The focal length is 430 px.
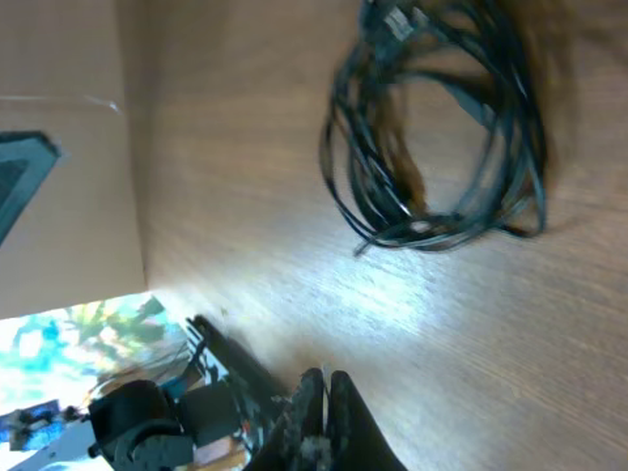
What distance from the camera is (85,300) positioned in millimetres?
905

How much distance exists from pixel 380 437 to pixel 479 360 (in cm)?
19.9

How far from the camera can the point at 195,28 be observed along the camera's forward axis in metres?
0.517

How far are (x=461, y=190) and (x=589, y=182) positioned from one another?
0.066 meters

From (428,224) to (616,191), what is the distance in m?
0.101

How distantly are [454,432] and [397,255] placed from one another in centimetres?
11.7

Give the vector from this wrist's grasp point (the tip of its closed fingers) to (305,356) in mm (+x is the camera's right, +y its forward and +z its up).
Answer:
(-11, 313, -81)

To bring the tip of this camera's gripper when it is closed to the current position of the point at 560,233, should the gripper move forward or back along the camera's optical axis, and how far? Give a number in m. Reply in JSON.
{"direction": "forward", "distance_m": 0.095}

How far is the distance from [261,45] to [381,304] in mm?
261

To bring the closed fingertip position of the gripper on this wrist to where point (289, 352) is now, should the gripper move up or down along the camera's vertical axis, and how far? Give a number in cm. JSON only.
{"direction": "down", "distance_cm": 8.4}

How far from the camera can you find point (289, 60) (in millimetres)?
356

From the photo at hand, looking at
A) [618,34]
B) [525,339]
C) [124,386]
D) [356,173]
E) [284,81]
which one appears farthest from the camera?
[124,386]

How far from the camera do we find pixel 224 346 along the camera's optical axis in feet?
1.909

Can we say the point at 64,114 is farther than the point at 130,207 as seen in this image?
No

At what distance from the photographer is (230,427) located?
0.469m

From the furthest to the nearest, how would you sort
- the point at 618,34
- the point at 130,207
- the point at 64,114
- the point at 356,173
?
the point at 130,207
the point at 64,114
the point at 356,173
the point at 618,34

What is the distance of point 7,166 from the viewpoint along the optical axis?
0.246 meters

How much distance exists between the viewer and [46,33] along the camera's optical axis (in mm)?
792

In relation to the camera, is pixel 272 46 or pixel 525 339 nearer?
pixel 525 339

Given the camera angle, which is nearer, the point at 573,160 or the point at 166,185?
the point at 573,160

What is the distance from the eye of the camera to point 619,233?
0.556ft

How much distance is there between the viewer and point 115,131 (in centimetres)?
87.8

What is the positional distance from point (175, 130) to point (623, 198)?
0.590 m

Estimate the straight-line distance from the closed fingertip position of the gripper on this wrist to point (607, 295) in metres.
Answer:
0.148

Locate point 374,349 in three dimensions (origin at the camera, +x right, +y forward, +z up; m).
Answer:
(0.046, 0.317, -0.086)

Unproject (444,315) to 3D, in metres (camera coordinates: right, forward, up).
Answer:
(0.079, 0.255, -0.049)

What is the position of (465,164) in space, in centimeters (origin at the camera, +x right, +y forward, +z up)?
(8.2, 22.7, 3.9)
